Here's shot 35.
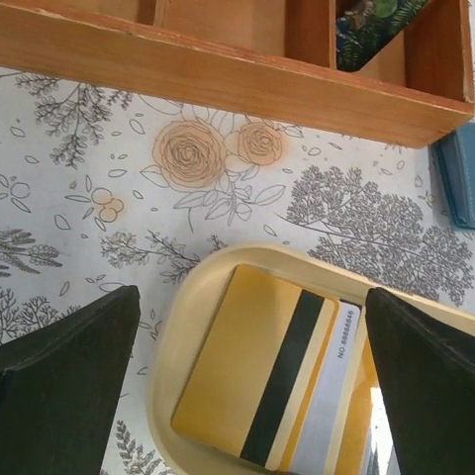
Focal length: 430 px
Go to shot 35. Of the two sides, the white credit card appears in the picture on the right.
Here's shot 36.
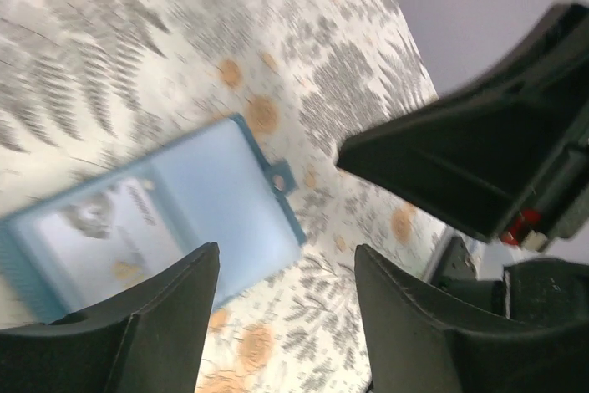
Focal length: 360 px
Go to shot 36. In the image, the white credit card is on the left.
